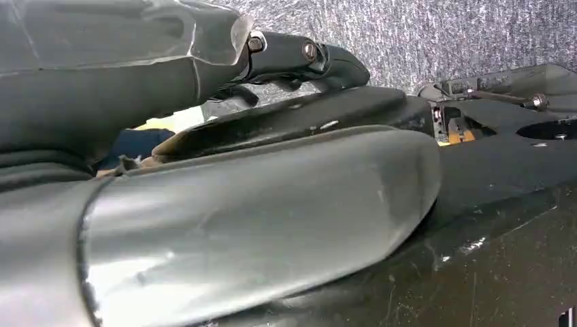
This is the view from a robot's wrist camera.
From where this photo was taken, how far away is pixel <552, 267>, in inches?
roughly 4.2in
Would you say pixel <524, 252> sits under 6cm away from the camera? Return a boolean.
false
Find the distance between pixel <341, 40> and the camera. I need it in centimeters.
roughly 70.1cm
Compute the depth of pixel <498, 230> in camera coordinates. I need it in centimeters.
roughly 9.3cm
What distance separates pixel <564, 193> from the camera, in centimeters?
roughly 10.4cm
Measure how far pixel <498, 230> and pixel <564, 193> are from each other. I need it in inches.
roughly 1.4in
